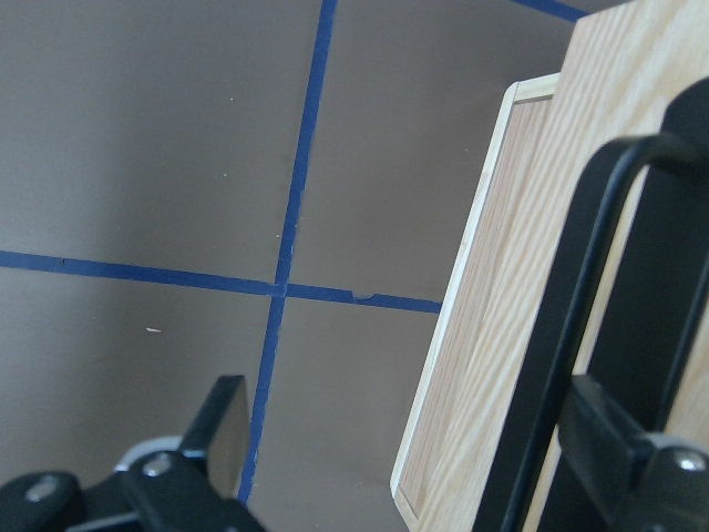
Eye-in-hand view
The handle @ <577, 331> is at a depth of 13 cm.
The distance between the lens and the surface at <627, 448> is 11 cm.
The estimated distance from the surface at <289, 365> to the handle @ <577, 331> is 28 cm.
